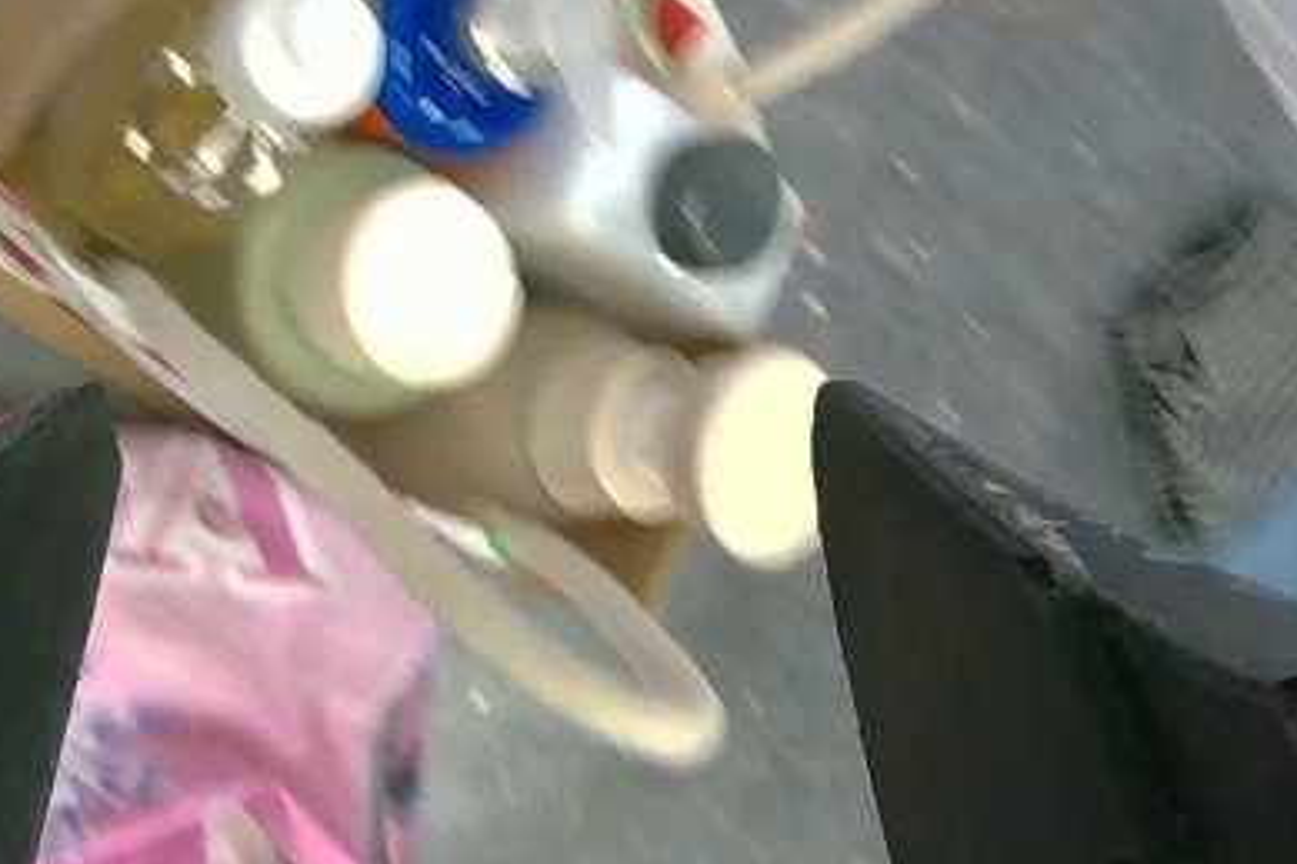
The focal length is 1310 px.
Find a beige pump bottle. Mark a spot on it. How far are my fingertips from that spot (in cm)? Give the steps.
Where the fingertips would meet: at (456, 419), depth ≈ 14.9 cm
Beige pump bottle: at (595, 421), depth ≈ 31.8 cm
Ahead = object depth - fingertip depth = 31.8 - 14.9 = 16.9 cm
Right of the fingertips ≈ 3.1 cm
Down from the fingertips ≈ 2.2 cm
Straight-line distance = √(ahead² + right² + down²) = √(16.9² + 3.1² + 2.2²) = 17.3 cm
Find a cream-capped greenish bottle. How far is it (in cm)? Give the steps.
Location: (365, 285)
Edges: (259, 366), (476, 204)
Size in the image = √((476 - 259)² + (366 - 204)²) = 271 px
Actual size ≈ 6.4 cm
Distance = focal length · actual size / size in the image = 1310 · 6.4 / 271 = 30.9 cm
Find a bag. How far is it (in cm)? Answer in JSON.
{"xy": [245, 738], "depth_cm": 38.1}
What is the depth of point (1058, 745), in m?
0.085
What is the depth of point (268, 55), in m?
0.252
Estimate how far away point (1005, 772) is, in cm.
9.5
